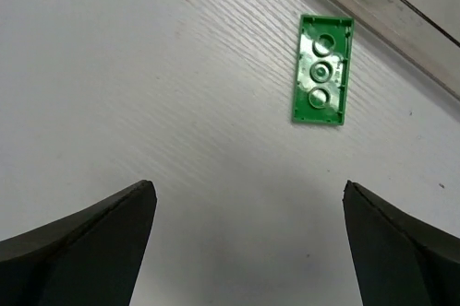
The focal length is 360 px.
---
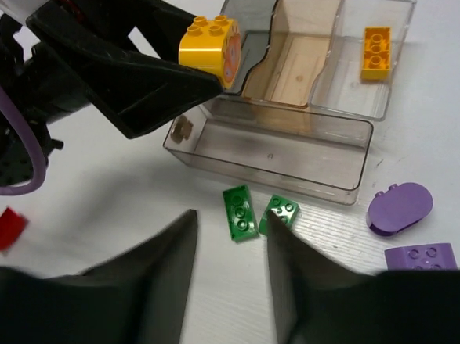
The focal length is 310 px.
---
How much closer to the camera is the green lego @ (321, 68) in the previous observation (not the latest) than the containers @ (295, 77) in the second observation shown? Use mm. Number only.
200

